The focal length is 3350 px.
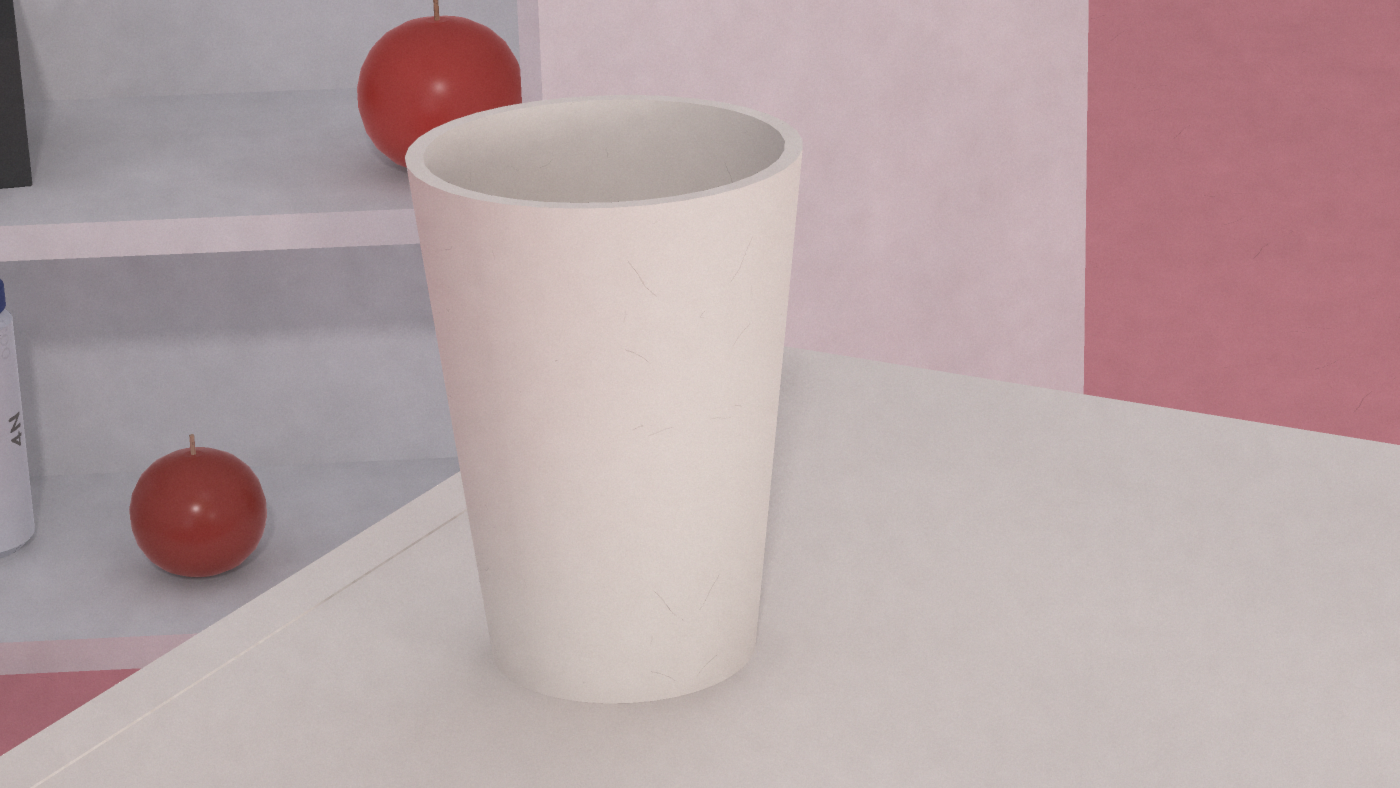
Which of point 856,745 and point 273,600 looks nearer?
point 856,745

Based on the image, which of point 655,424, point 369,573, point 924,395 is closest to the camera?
point 655,424

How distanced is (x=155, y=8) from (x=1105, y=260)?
0.707 meters

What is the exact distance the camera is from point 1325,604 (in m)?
0.602

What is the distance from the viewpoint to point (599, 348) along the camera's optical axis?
1.779ft

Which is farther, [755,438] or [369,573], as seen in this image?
[369,573]

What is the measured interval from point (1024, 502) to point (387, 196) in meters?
0.956

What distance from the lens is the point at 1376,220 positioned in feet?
7.337

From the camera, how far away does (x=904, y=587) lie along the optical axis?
615mm

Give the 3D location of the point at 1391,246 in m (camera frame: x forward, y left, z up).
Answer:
(2.184, -0.451, 0.096)

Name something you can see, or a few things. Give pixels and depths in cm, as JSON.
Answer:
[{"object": "cup", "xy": [613, 376], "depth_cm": 54.4}]

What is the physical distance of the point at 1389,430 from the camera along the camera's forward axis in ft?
6.166

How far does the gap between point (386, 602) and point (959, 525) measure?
0.111 meters

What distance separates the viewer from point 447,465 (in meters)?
1.824

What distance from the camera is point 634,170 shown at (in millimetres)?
593

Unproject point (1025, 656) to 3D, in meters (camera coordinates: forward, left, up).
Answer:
(0.586, -0.057, -0.046)

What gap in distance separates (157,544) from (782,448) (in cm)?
102.5

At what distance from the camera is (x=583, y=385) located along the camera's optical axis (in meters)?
0.545
